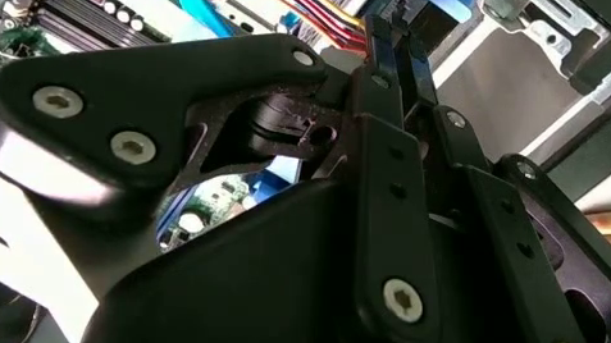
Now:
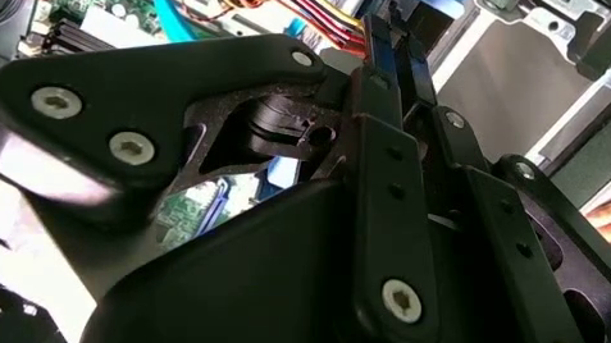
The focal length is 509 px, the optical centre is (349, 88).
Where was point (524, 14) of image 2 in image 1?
[524, 25]
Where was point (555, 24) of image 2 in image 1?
[553, 38]
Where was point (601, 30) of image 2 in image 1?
[596, 47]
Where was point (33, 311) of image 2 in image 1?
out of view
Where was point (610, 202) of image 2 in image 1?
hidden
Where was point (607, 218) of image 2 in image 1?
hidden
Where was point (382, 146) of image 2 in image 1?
on the gripper
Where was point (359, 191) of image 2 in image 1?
on the gripper
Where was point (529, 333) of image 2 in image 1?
on the gripper
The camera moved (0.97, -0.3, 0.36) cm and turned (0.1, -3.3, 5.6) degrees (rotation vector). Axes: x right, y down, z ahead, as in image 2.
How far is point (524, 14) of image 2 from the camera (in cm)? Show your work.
Match in image 1: (524, 25)
Lens distortion: small
Without the rotation = (524, 25) rotated by (-0.1, 3.3, -5.6) degrees = (550, 6)
Disparity in x = 550 - 524 = 26 px
Pixels from centre = 550 - 349 = 201 px
Depth = (focal length * move right - pixels from centre * move ahead) / disparity = (509 * 0.97 - 201 * 0.36) / 26 = (493.73 - 72.36) / 26 = 421.37 / 26 = 16.2 cm
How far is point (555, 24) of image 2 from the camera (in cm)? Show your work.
Match in image 1: (553, 38)
Lens distortion: small
Without the rotation = (553, 38) rotated by (-0.1, 3.3, -5.6) degrees = (582, 16)
Disparity in x = 582 - 555 = 27 px
Pixels from centre = 582 - 349 = 233 px
Depth = (focal length * move right - pixels from centre * move ahead) / disparity = (509 * 0.97 - 233 * 0.36) / 27 = (493.73 - 83.88) / 27 = 409.85 / 27 = 15.2 cm
